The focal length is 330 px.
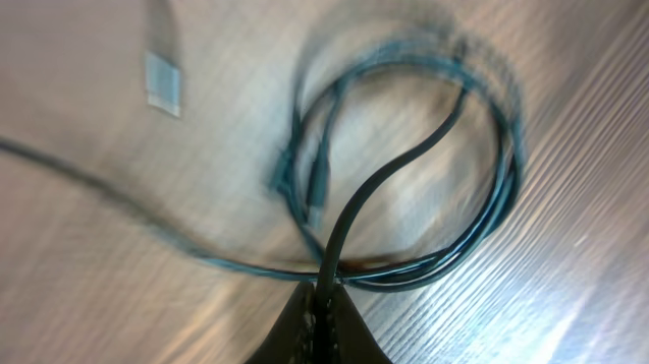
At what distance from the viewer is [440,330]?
195 mm

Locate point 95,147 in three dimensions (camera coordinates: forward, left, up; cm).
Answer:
(19.9, 13.9, 2.1)

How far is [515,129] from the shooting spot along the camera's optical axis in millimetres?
198

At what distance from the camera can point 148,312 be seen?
0.642ft

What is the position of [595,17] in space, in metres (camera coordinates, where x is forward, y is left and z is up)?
(0.200, -0.165, 0.100)

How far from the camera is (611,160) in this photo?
197 millimetres

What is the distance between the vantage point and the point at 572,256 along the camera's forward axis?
0.20 m

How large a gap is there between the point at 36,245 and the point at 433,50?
26.7 centimetres

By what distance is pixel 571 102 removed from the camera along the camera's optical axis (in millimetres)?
198

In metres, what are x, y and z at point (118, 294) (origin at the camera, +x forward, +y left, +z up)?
(0.196, 0.123, -0.067)

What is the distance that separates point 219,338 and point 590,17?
296mm

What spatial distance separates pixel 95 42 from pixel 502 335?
0.994 ft

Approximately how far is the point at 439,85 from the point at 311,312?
0.542 ft

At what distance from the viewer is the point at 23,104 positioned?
0.656 feet

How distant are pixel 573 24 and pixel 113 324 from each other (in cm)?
33.2

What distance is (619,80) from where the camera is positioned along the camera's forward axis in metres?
0.20

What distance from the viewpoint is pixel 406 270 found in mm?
196

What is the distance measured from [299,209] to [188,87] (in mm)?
99
